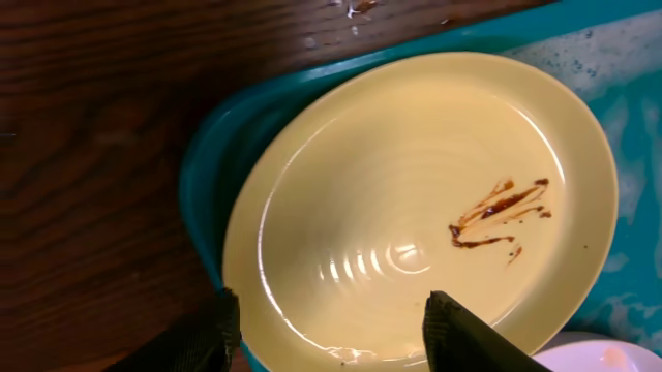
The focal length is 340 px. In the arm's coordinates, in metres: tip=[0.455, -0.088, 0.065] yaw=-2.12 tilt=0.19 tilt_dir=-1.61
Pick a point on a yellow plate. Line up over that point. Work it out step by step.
Yellow plate: at (430, 185)
Where the gripper would land: (306, 207)
Error right in the picture ≈ 0.063 m
Error up in the picture ≈ 0.007 m
Picture right, in the arm's axes = (cos(yaw), sin(yaw)) = (cos(-2.12), sin(-2.12)) = (-0.522, -0.853)
Picture up, in the arm's axes = (-sin(yaw), cos(yaw)) = (0.853, -0.522)
Move = error right × picture right + error up × picture up = 0.063 × (-0.522, -0.853) + 0.007 × (0.853, -0.522) = (-0.027, -0.057) m
Goal = tip + move = (0.455, -0.088) + (-0.027, -0.057) = (0.428, -0.145) m
Length of the move = √((-0.027)² + (-0.057)²) = 0.063 m
Lined up before the move (within 0.02 m)? 0.063 ≥ 0.02, so no
